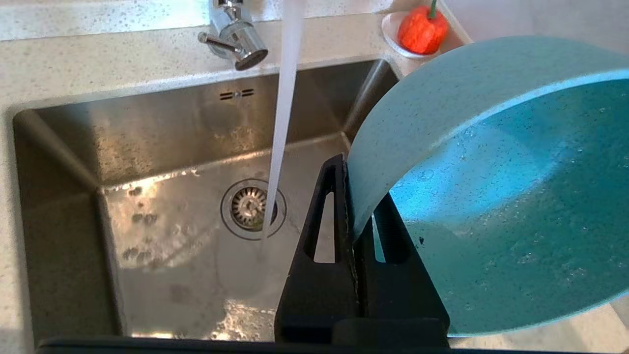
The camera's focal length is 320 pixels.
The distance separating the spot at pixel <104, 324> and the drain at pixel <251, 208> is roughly 27.7 cm.
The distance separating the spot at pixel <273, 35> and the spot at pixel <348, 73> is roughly 13.9 cm.
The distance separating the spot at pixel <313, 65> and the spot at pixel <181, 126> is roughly 22.8 cm.
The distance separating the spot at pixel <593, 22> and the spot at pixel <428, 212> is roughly 42.0 cm.
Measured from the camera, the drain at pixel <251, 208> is 59.5 cm away.
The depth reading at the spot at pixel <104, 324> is 41.4 cm.
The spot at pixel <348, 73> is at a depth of 54.9 cm.
